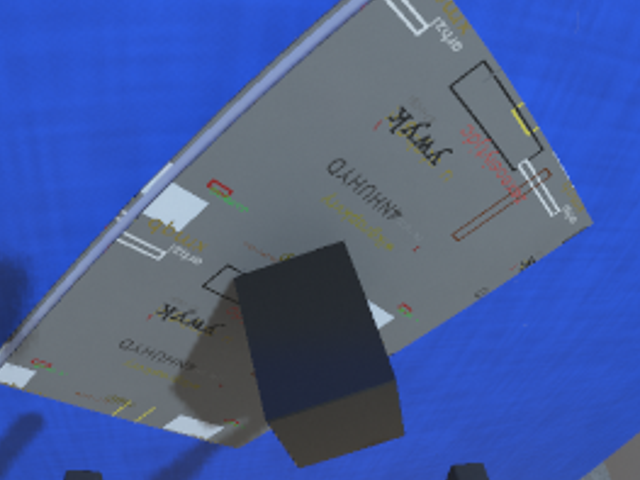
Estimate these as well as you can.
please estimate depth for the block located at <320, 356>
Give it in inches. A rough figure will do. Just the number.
6
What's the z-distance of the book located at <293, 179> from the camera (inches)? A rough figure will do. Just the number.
7
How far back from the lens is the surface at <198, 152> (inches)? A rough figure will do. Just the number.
6
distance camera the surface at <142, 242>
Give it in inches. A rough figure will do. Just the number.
7
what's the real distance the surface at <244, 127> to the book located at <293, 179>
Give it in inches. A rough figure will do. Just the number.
1
